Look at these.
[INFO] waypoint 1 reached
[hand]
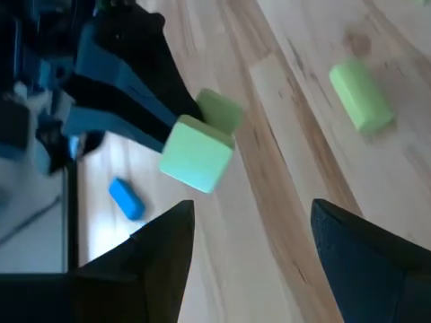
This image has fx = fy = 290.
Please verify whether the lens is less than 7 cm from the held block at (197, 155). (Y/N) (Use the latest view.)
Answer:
N
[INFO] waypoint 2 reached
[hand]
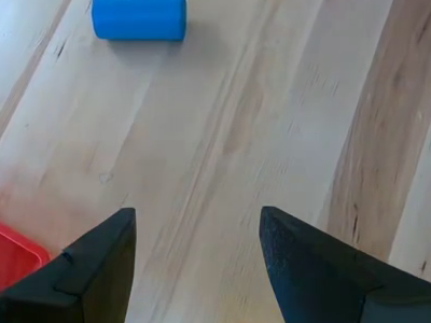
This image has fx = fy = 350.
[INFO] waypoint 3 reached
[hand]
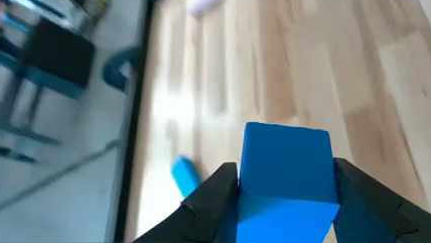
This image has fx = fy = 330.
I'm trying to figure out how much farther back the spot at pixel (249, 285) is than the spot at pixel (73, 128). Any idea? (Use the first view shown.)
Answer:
About 9.6 cm further away.
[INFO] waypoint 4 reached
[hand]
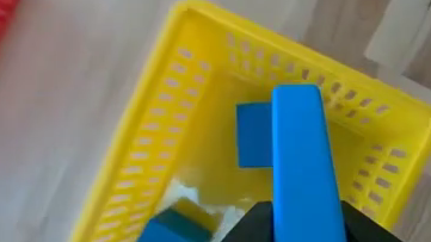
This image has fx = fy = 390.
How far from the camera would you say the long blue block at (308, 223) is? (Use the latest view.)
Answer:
I'd estimate 7.8 cm.
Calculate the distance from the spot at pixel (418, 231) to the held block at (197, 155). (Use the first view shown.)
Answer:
Around 17.6 cm, point to point.
